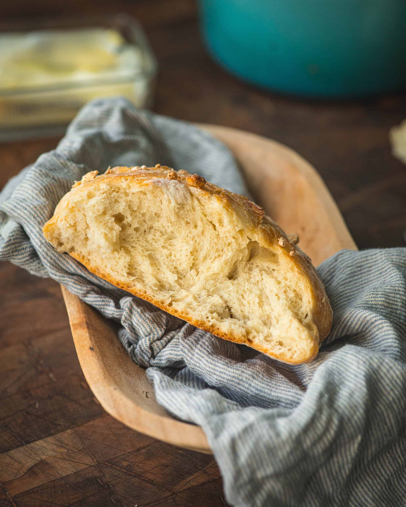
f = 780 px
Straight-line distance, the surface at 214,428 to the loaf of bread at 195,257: 109 mm.
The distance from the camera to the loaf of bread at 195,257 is 449 mm.
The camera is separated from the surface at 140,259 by 450 mm.
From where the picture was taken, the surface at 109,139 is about 554 mm away.
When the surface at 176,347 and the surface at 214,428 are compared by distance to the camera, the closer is the surface at 214,428.
